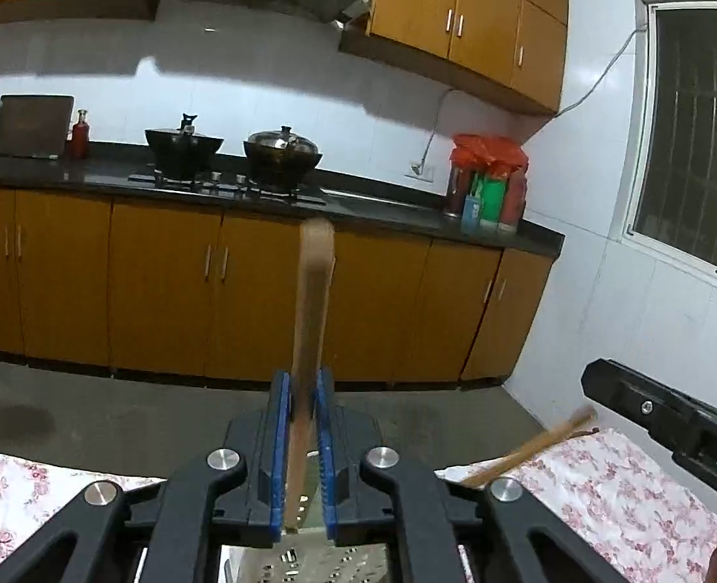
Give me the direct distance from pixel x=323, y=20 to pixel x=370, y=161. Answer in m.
Best guess: 0.751 meters.
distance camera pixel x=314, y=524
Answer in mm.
Roughly 207 millimeters from the viewpoint.
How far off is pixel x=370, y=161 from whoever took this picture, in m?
1.934 meters from the camera.
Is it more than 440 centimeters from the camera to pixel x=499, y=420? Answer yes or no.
no
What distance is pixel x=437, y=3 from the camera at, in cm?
The camera is 138.6 centimeters from pixel x=437, y=3.
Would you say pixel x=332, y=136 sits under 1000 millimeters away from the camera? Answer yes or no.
no
